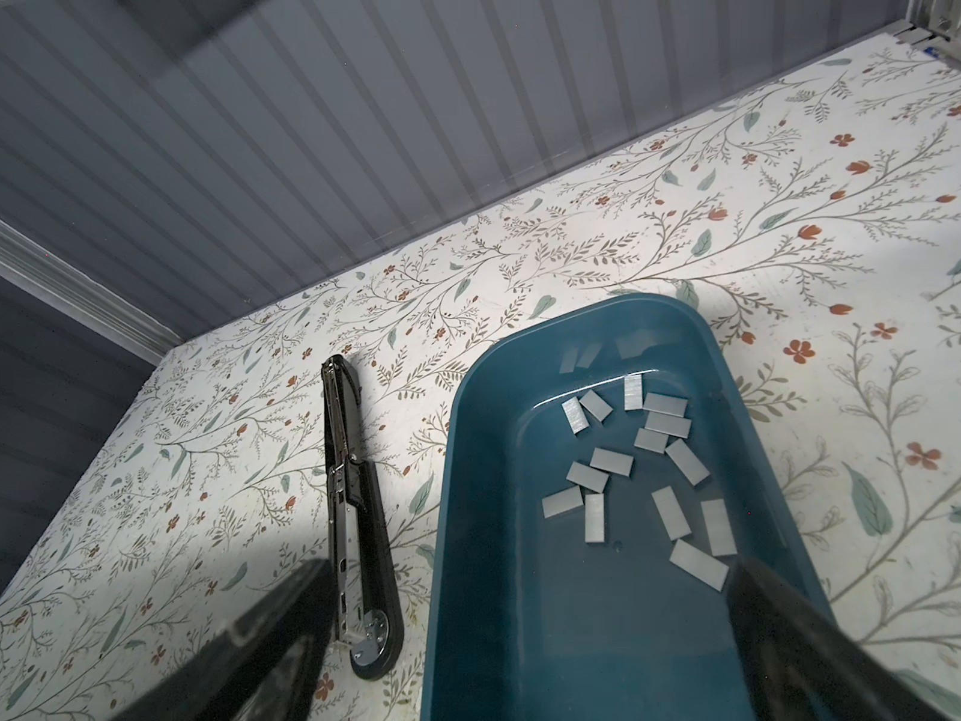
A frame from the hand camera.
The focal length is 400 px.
Input: If the gripper swept sideways toward the black stapler located at [358, 519], which of its sides, right or left, would the gripper reach first, as seen from the camera?
Output: Right
Input: If the black stapler located at [358, 519] slid straight toward the gripper, which way would it move across this image, right or left?
Output: Right
